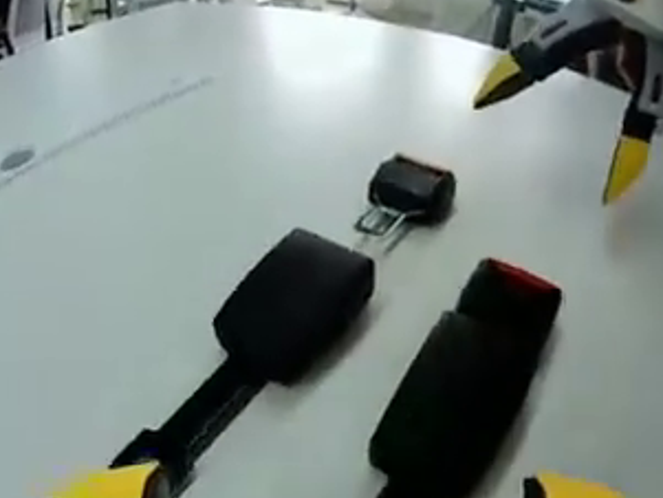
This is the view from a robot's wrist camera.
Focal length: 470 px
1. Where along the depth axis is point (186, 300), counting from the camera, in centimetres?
About 24.2 centimetres.
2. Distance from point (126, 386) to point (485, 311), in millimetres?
About 174 millimetres.
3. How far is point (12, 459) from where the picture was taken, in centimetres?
About 15.5 centimetres.
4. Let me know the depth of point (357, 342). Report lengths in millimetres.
About 227 millimetres.
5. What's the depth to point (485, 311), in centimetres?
About 21.4 centimetres.
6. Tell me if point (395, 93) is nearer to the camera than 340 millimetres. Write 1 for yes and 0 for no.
0
